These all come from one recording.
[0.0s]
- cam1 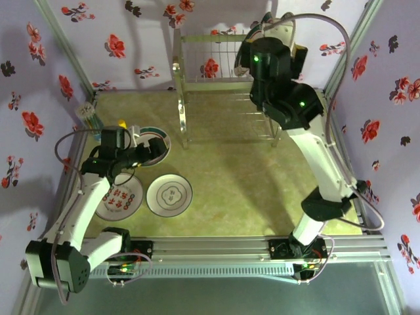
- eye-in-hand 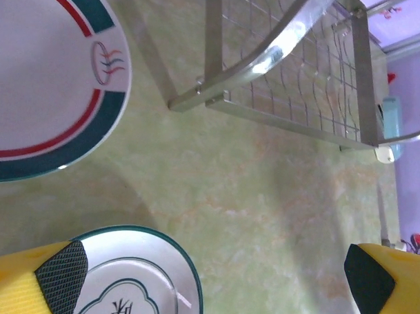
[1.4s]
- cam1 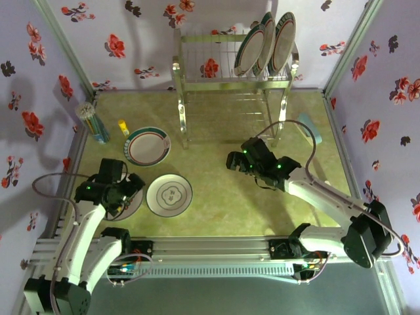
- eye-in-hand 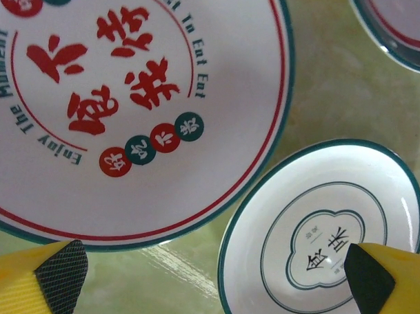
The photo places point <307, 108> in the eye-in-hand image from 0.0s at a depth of 47.1 cm.
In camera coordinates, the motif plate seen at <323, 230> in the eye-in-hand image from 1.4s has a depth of 21.6 cm.
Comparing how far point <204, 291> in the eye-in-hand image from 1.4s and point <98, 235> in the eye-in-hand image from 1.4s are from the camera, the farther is point <204, 291> in the eye-in-hand image from 1.4s.
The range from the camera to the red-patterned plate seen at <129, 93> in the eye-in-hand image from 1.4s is 15.9 cm.
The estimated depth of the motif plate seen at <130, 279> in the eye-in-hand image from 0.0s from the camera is 25.0 cm.
